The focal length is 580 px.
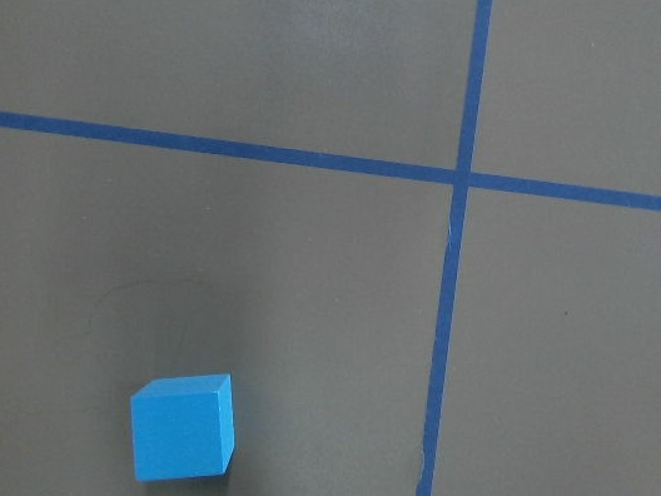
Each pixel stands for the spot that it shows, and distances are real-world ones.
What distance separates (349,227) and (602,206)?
172 mm

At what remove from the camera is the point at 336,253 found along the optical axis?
38.1cm

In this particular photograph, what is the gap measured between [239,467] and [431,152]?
24.3 cm

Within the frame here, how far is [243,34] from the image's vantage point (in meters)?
0.38

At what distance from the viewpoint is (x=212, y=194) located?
14.89 inches

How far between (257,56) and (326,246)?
0.13m

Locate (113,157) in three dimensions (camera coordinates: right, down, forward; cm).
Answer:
(-14.1, -5.9, 37.5)

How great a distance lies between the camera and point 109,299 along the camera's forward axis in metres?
0.38

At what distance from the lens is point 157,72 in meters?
0.38

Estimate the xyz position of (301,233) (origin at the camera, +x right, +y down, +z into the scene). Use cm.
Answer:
(-1.9, -0.9, 38.0)

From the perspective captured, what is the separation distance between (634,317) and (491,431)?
12.4cm

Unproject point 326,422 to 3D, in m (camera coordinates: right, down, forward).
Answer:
(-0.003, 0.115, 0.380)

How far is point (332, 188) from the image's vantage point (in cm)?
38.1

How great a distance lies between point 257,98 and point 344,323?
0.522 ft

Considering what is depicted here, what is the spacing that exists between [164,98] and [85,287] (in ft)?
0.44

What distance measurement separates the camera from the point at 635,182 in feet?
1.28

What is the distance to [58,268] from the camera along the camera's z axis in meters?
0.37

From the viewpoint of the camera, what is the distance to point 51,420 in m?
0.37
